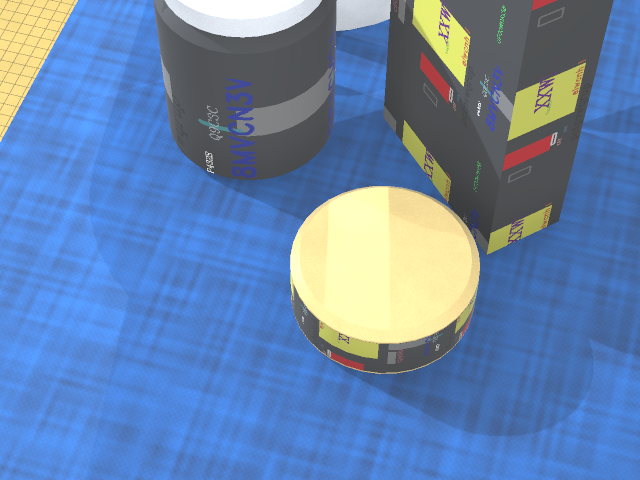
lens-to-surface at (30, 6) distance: 78.9 inches
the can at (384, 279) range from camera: 24.0 inches
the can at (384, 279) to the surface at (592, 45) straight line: 5.3 inches
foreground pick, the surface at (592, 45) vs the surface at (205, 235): the surface at (592, 45)
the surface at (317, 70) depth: 25.1 inches
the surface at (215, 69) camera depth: 24.2 inches
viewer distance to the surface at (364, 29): 29.3 inches
